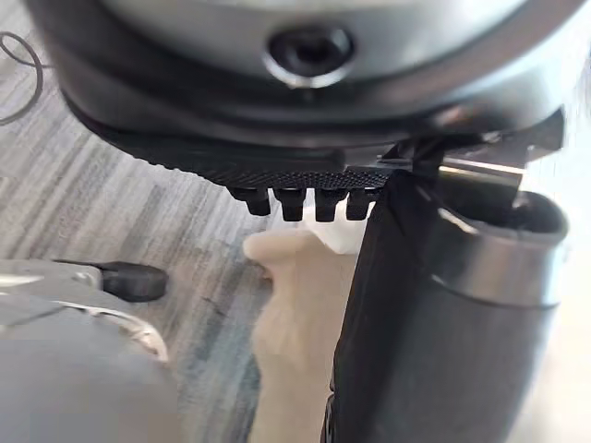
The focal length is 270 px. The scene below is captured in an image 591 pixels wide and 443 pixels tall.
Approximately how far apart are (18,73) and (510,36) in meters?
0.724

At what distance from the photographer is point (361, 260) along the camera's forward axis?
6.9cm

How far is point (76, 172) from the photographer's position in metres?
0.477

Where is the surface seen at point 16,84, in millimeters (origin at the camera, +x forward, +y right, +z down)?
(455, -503, -262)

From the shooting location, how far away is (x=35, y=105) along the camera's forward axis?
464 millimetres

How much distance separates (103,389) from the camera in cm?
14.9

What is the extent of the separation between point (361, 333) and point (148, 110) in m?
0.061

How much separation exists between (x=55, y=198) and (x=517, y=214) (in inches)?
24.73

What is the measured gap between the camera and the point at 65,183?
0.471 metres

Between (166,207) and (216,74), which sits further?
(166,207)

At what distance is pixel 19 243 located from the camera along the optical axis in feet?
1.453

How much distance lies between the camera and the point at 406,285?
5.1cm

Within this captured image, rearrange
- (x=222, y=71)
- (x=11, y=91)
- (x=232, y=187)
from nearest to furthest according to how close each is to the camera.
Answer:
(x=222, y=71) < (x=232, y=187) < (x=11, y=91)

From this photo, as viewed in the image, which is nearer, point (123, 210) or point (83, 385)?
point (83, 385)

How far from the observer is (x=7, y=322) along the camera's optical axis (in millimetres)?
151

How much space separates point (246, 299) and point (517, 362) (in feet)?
1.797

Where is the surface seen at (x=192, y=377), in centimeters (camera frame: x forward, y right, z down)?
(51.6, -21.6, 26.5)

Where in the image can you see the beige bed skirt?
[295, 305]
